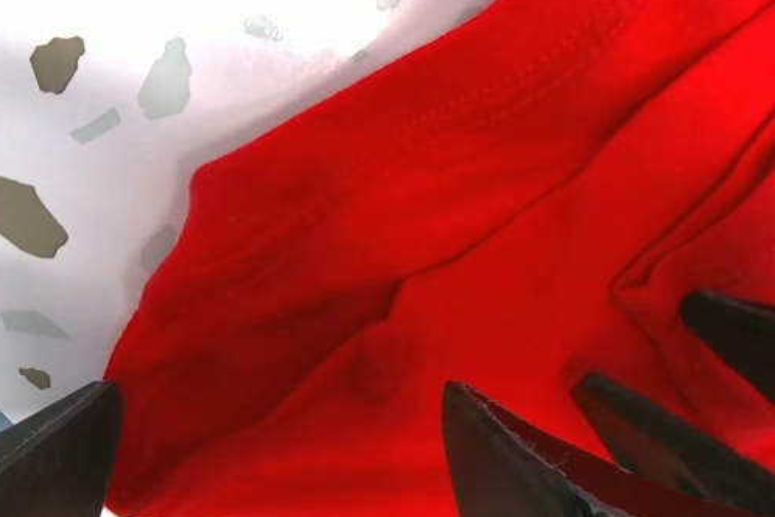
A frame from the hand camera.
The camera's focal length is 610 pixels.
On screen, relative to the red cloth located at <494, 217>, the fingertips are lower.
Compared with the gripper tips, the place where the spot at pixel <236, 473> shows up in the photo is lower.
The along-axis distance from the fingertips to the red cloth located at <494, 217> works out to 3.3cm.
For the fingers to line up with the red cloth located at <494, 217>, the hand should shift 5.3cm to the right.
